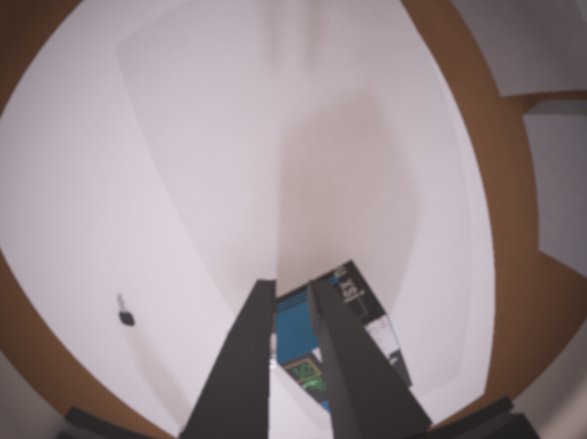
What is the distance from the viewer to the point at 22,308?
894mm

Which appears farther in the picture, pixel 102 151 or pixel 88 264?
pixel 88 264

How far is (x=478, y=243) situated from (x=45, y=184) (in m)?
0.46

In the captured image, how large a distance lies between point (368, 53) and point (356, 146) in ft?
0.26

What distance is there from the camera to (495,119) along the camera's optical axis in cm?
78.5

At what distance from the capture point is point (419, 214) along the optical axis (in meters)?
0.19

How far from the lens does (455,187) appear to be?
183 mm

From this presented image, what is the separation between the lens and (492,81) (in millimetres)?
734

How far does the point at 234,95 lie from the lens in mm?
154

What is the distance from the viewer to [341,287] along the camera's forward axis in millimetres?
167

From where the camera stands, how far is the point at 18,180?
0.14 metres

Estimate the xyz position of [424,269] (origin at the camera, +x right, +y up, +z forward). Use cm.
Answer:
(12.5, -4.6, 20.3)

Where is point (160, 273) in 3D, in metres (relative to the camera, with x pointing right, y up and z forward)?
(-0.119, -0.048, 0.187)

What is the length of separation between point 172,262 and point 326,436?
389 mm

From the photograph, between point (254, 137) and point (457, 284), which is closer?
point (254, 137)

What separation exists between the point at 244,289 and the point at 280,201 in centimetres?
8.2

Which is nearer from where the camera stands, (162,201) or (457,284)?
(162,201)
